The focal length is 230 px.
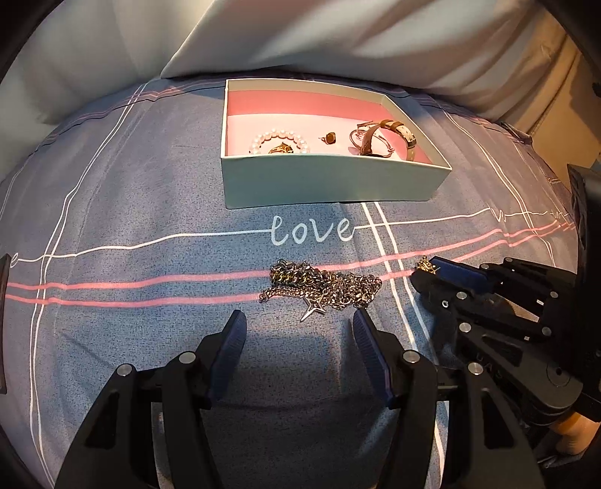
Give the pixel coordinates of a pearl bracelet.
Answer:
(280, 141)

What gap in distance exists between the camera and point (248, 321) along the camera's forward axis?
0.124 metres

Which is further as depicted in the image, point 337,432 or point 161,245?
point 161,245

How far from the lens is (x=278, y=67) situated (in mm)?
290

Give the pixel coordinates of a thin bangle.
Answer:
(361, 137)

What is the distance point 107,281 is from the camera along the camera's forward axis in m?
0.120

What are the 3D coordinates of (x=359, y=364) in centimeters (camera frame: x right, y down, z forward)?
(3.5, 6.5, 12.1)

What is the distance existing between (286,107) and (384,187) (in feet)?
0.517

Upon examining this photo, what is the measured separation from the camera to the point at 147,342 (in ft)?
0.345

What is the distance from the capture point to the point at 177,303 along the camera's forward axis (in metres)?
0.121

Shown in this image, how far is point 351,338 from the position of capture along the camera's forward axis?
0.129 metres

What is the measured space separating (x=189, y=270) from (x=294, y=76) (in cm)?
36.5

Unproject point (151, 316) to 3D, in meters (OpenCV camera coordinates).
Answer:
(-0.089, 0.038, 0.114)

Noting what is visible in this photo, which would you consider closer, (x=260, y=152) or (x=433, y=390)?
(x=433, y=390)

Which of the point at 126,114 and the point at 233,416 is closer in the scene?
the point at 233,416

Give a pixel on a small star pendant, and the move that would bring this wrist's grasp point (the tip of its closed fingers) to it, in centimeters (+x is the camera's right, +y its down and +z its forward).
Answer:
(314, 307), offset (0.9, -0.2, 0.4)

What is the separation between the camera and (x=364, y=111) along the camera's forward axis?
0.256m

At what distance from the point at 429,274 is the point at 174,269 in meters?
0.173

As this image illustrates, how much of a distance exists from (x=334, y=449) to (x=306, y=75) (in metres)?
0.476

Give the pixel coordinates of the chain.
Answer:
[323, 284]

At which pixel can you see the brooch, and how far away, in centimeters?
(426, 266), 15.8 centimeters

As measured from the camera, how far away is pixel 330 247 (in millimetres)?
162
